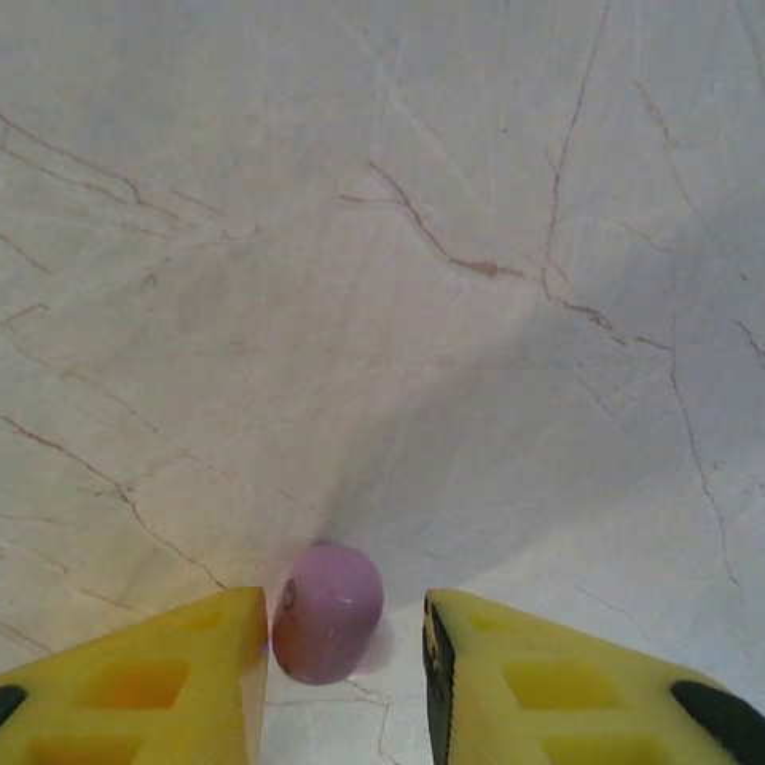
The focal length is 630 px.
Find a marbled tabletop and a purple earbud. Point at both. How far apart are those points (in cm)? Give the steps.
Marbled tabletop: at (314, 241), depth ≈ 7.4 cm
Purple earbud: at (325, 614), depth ≈ 9.0 cm
Difference in the image plane ≈ 5.0 cm
Depth difference = 9.0 - 7.4 = 1.6 cm
Straight-line distance = √(difference in the image plane² + depth difference²) = √(5.0² + 1.6²) = 5.2 cm
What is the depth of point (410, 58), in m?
0.07
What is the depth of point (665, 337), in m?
0.11
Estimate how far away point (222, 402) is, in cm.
7.9
